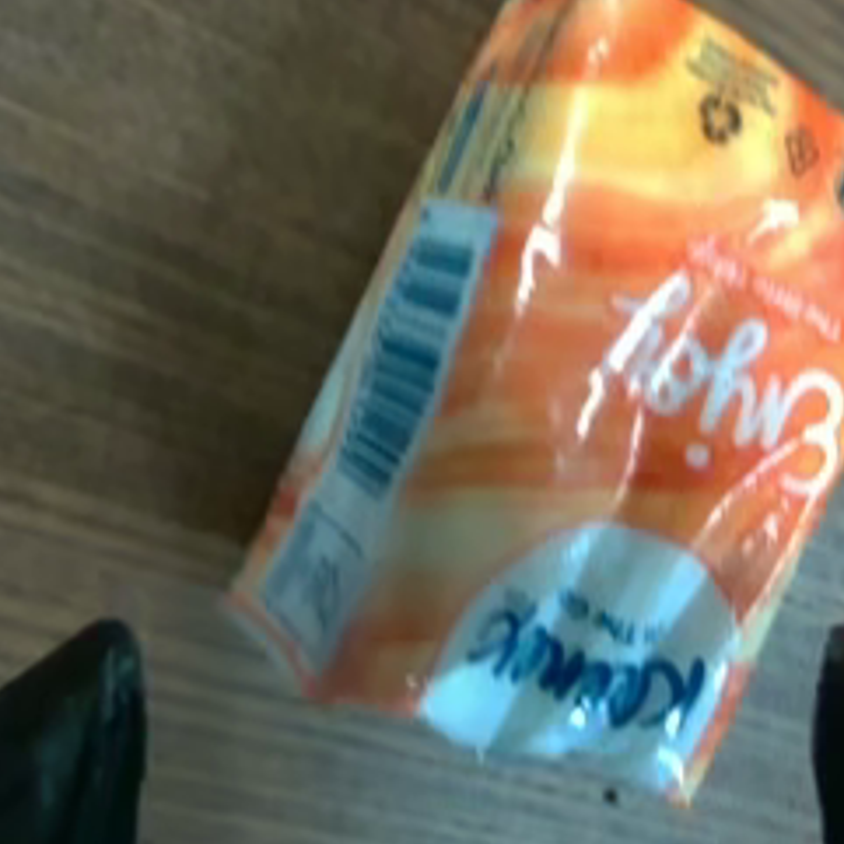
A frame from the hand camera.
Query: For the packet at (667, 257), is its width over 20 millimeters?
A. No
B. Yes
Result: B
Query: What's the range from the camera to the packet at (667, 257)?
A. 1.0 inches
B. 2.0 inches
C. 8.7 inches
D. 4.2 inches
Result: D
